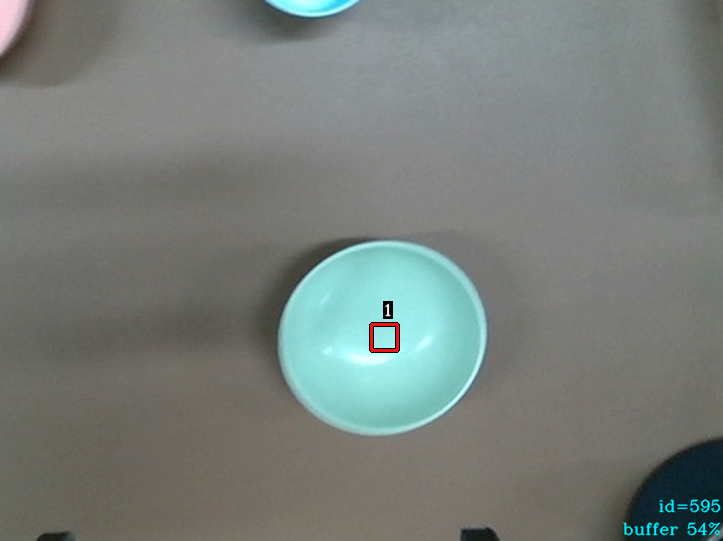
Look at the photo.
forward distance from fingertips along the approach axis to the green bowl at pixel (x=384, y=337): 30.8 cm
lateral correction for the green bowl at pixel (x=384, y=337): 6.5 cm to the right
